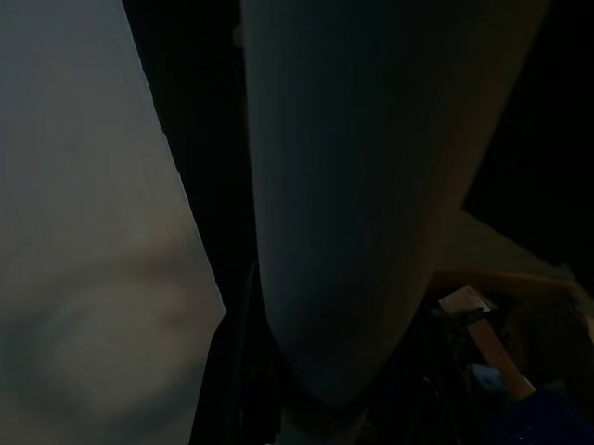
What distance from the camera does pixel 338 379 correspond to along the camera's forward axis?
7.1 cm

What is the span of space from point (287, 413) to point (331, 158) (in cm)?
6.0

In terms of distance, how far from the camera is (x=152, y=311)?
263 mm

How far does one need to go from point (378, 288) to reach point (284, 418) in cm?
4.5

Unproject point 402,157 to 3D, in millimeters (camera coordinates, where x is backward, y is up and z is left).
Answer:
(-46, 8, -12)

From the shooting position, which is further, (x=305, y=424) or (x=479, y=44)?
(x=305, y=424)

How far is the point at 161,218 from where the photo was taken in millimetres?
223

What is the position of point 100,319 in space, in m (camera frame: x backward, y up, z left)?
(-0.252, -0.067, 0.135)

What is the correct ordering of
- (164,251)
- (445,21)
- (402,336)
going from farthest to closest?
(164,251) > (402,336) > (445,21)

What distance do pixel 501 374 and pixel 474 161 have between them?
2.314 ft

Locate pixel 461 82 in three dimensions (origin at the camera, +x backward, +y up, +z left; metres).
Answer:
(-0.043, 0.016, -0.018)

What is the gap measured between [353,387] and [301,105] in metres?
0.05

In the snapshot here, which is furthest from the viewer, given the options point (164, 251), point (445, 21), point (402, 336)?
point (164, 251)

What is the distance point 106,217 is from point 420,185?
8.30 inches

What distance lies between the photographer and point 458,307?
68.9 cm

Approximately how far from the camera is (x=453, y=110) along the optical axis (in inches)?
1.74

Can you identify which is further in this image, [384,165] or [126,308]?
[126,308]

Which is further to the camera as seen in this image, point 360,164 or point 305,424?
point 305,424

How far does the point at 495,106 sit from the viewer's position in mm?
44

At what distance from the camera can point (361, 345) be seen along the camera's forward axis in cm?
6.4

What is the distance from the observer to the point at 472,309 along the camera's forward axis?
2.240ft

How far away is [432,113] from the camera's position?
0.04m
